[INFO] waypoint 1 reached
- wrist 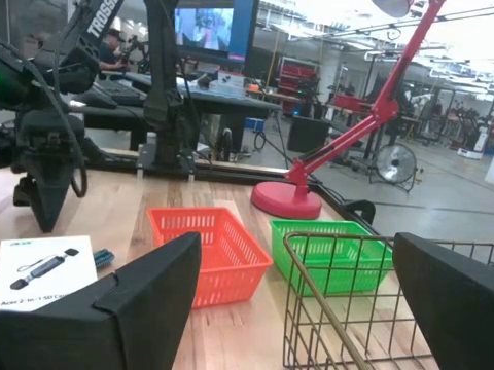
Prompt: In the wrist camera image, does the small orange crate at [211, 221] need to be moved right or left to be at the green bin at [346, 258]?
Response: right

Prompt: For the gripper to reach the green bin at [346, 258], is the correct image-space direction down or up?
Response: down

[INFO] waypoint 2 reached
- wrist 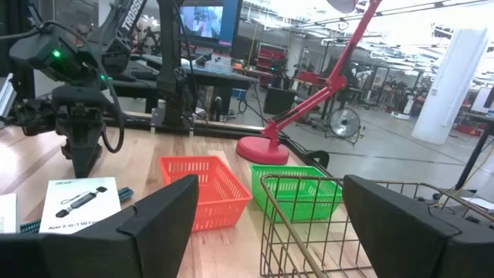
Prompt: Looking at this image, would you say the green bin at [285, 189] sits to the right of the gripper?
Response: Yes.

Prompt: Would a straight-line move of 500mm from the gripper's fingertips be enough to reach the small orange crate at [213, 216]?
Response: Yes.

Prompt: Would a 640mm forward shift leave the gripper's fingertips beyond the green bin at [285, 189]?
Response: Yes.

